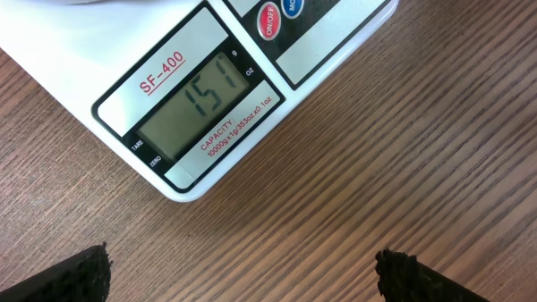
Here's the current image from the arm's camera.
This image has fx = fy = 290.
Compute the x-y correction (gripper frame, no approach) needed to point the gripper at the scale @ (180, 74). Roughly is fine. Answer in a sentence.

The in-plane displacement from the gripper axis to the scale @ (180, 74) amounts to 3 centimeters left and 5 centimeters up.

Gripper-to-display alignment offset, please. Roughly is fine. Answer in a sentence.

Before approaching the display, the arm must first move 2 centimeters left and 4 centimeters up.

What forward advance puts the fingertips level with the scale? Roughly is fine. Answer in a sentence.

The forward offset of the scale from the gripper's fingertips along the gripper's pointing direction is 6 centimeters.

